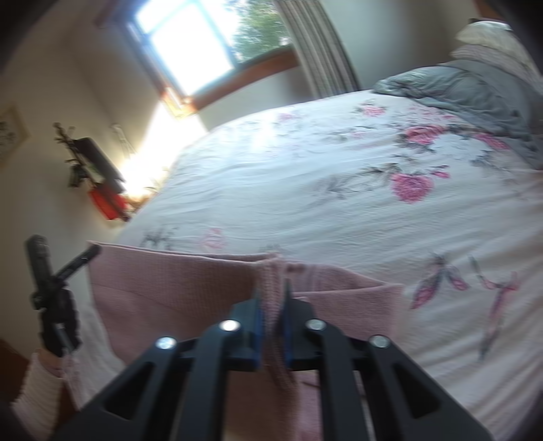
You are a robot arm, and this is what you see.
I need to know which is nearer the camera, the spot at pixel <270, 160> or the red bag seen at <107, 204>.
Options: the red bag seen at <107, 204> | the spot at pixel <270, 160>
the spot at pixel <270, 160>
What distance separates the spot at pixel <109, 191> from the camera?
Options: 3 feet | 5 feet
5 feet
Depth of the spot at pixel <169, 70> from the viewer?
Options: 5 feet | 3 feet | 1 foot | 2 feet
5 feet
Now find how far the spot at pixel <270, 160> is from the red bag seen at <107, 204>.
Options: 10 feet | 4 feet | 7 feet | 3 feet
7 feet
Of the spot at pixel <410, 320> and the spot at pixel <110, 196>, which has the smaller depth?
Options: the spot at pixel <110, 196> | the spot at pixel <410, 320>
the spot at pixel <410, 320>
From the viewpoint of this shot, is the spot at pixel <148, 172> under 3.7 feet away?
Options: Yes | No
No
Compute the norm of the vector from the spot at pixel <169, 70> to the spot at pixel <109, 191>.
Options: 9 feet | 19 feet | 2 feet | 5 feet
5 feet
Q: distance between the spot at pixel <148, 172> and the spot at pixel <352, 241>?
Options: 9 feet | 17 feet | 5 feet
9 feet
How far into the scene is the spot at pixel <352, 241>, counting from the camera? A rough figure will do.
1 foot
